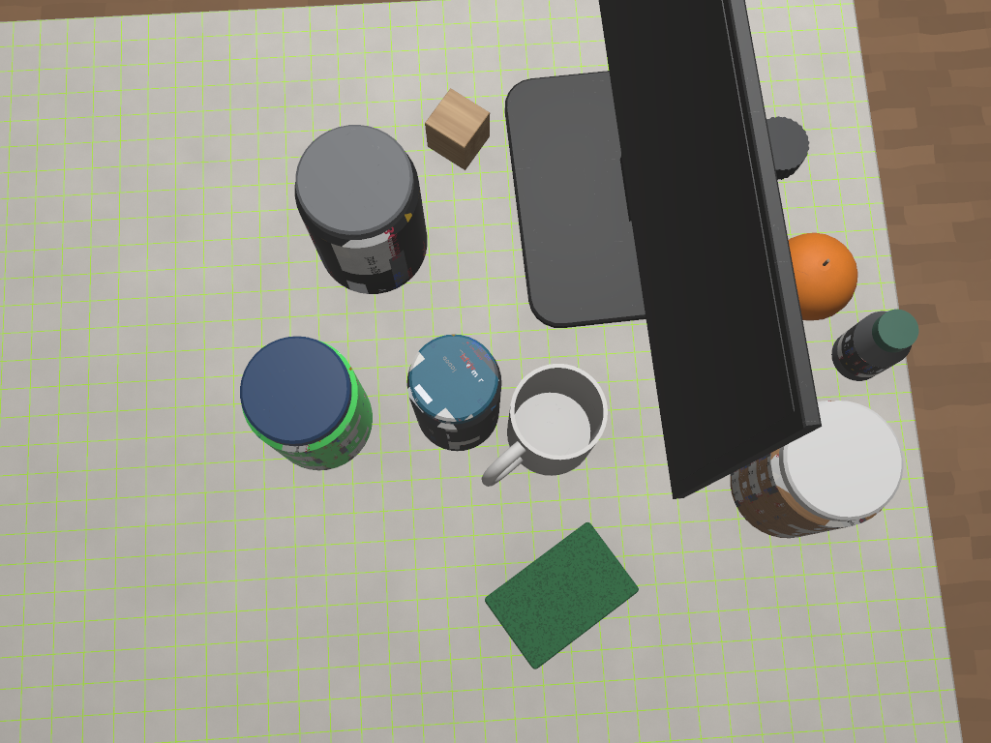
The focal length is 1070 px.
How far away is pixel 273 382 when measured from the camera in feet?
2.41

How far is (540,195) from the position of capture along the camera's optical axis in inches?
35.11

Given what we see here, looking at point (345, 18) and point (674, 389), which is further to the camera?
point (345, 18)

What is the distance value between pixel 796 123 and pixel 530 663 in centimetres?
49.0

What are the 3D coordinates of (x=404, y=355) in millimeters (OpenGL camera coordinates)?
(-74, 13, -872)

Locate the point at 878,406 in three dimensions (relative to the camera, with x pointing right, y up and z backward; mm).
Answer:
(310, -29, -868)

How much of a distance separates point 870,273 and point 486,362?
36.2cm

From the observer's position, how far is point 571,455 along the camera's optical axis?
758 mm

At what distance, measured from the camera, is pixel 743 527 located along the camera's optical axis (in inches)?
33.30

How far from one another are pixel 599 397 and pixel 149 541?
1.213ft

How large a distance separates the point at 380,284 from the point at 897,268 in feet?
3.69

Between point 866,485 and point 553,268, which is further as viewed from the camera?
point 553,268

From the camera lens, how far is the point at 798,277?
2.716 feet

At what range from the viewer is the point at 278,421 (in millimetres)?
728

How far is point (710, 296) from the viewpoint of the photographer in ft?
1.96

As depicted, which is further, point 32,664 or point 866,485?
point 32,664

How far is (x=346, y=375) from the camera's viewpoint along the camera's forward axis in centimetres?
73.6
